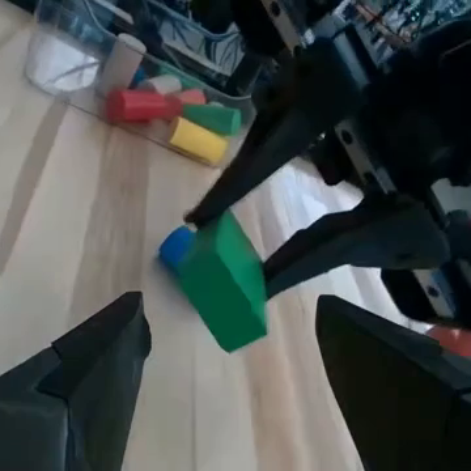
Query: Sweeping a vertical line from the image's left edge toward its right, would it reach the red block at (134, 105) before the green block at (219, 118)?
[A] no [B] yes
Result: [B] yes
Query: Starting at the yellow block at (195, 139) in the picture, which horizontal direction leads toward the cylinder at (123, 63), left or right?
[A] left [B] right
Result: [A] left
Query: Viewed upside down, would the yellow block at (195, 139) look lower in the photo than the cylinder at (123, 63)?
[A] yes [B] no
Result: [B] no
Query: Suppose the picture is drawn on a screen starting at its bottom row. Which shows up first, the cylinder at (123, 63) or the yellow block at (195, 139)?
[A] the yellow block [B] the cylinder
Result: [A] the yellow block
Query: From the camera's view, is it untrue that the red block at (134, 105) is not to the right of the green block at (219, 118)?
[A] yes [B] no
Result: [B] no
